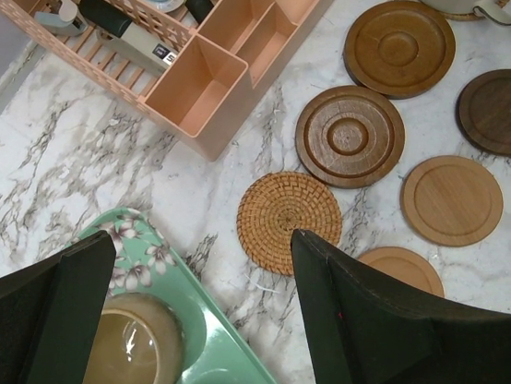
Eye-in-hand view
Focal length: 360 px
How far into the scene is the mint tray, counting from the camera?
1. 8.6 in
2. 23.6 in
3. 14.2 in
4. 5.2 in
3
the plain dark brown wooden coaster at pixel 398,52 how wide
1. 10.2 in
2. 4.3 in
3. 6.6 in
2
